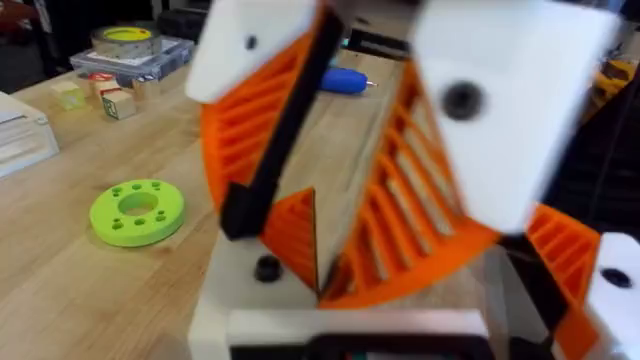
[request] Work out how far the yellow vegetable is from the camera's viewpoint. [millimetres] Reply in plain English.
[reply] I don't see any yellow vegetable in this image.
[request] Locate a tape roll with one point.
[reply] 126,40
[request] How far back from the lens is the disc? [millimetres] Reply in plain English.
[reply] Relative to the camera, the disc sits at a depth of 386 millimeters.
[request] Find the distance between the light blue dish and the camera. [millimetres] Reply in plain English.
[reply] I can't see the light blue dish here.
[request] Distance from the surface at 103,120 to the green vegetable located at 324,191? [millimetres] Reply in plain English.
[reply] No green vegetable in view, so I can't say.
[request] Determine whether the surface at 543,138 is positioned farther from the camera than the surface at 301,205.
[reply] No
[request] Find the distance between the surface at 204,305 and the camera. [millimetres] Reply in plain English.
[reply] As far as I can tell, the surface at 204,305 is 115 millimeters from the camera.
